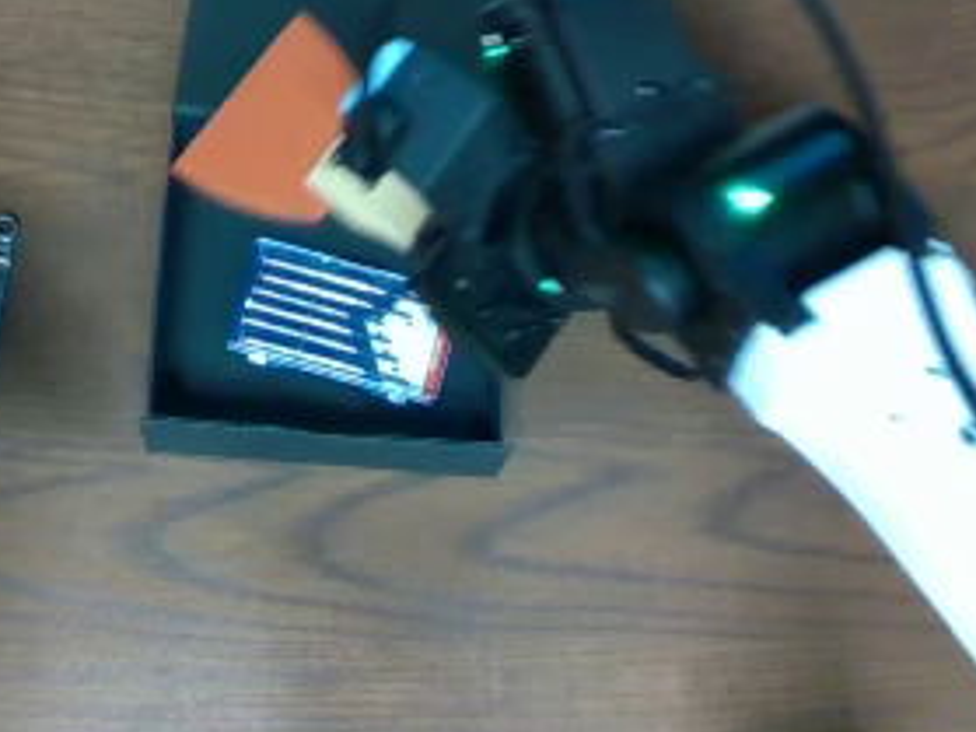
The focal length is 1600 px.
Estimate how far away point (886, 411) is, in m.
0.46
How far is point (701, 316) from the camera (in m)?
0.50
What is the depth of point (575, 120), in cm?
55.8
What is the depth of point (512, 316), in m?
0.66
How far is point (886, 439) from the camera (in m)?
0.46
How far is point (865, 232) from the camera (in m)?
0.48
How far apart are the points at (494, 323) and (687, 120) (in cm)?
14.0
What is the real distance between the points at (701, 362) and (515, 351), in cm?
14.1
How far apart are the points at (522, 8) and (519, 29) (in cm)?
0.8
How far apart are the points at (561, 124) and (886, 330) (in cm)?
14.1
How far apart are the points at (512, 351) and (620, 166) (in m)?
0.14
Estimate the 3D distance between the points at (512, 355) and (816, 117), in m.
0.19
